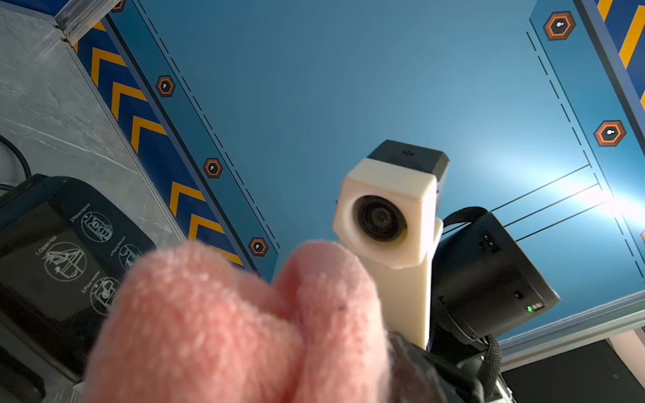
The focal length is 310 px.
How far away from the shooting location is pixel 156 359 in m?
0.056

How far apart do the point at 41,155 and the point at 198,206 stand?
319 millimetres

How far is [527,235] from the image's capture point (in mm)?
651

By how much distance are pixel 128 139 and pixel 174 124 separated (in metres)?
0.126

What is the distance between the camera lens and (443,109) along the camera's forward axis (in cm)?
60.3

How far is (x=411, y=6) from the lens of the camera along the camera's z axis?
1.838 ft

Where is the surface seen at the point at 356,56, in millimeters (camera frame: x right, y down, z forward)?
(63, -264, 590)

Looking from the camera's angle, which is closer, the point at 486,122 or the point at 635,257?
the point at 486,122

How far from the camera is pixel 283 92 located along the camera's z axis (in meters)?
0.618

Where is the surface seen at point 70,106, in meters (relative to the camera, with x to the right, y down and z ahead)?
(-0.461, -0.163, 0.506)

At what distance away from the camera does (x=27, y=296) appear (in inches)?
6.07

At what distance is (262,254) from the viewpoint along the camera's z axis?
717 mm

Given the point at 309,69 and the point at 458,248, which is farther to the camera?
the point at 309,69

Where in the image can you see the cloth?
(213, 358)

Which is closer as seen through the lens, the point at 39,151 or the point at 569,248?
the point at 39,151

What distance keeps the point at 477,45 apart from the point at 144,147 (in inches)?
28.05

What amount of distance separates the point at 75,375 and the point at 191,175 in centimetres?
55.7

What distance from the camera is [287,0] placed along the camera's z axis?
0.572 metres
